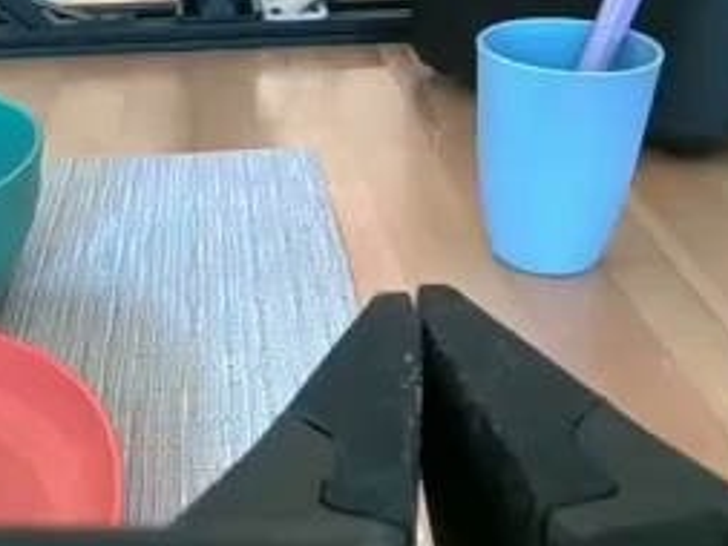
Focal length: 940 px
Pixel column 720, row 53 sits 20 inches from the camera.
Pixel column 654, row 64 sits 15 inches from the camera.
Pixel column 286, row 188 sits 20 inches from the camera.
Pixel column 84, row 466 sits 12 inches from the camera.
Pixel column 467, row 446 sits 3 inches from the camera.
